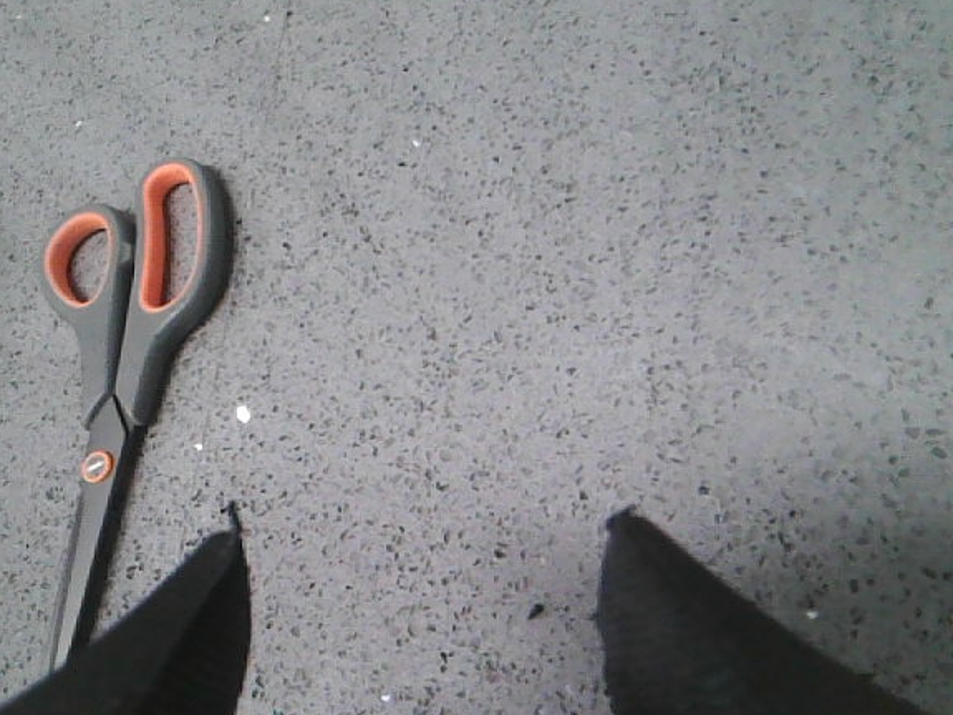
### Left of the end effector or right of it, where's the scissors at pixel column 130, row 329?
left

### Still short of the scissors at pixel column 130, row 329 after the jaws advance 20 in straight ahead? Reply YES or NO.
NO

